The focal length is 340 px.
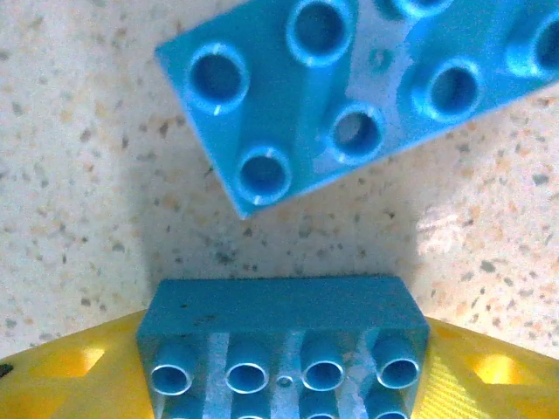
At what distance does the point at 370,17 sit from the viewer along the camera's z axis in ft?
0.164

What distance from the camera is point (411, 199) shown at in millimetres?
84

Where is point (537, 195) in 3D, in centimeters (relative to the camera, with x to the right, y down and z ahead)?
(6.6, -0.3, 8.6)

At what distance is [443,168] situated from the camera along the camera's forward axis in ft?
0.268

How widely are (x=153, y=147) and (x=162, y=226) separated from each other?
0.064ft

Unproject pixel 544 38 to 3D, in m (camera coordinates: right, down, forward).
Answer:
(0.040, -0.026, 0.051)

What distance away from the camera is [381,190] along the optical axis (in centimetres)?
8.3

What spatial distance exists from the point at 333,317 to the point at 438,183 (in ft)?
0.136

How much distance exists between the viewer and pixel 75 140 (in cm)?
7.3

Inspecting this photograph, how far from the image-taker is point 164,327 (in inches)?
2.82

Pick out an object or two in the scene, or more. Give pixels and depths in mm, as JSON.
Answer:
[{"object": "blue lego", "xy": [284, 335], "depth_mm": 70}]

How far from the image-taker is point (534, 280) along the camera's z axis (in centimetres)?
9.7

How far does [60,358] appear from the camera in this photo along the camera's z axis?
7.1 centimetres

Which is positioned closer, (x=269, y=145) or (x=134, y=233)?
(x=269, y=145)

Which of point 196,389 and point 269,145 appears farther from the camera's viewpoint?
point 196,389

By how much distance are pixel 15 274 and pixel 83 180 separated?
0.109 ft

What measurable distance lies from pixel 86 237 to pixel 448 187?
0.295ft
